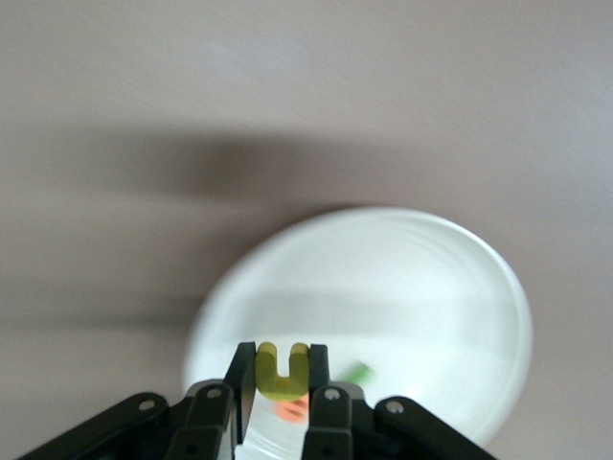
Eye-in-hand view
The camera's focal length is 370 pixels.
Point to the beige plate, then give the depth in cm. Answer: [402, 279], 22 cm
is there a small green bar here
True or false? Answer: True
